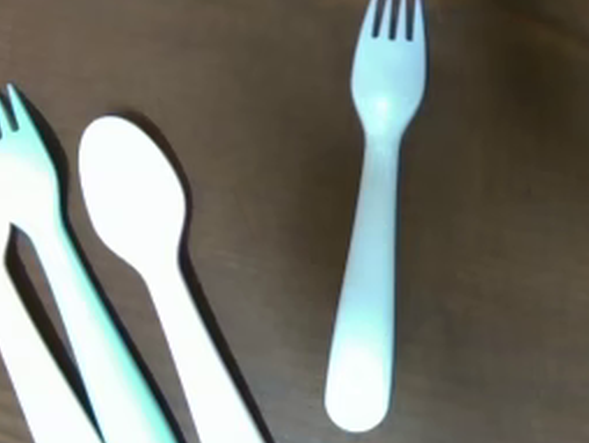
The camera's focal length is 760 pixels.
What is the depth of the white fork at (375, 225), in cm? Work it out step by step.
Real size: about 15.0 cm
Endpoints: (358, 431), (394, 19)
Apparent size = sqrt((394 - 358)^2 + (431 - 19)^2) = 414 px
Depth = focal length * real size / apparent size = 760 * 15.0 / 414 = 27.5 cm
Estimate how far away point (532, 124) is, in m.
0.28
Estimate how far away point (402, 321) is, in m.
0.27
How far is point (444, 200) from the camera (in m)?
0.27
